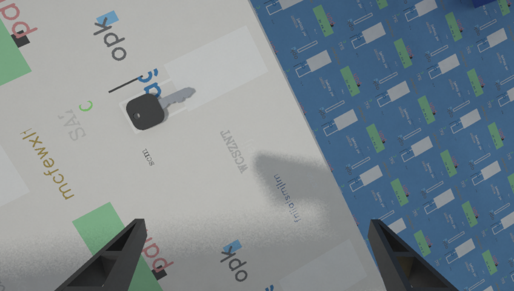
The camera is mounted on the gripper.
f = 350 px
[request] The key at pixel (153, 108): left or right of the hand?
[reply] Left
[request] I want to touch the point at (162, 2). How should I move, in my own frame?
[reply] Left: 5.9 cm; up: 7.7 cm; forward: 12.0 cm
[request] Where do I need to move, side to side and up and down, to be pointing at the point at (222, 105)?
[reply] Left: 2.3 cm; up: 1.6 cm
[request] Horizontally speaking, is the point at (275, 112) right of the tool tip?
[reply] Yes
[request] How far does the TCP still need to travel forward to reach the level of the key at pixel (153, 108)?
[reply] Approx. 9.0 cm
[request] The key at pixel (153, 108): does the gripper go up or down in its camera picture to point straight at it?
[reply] Up
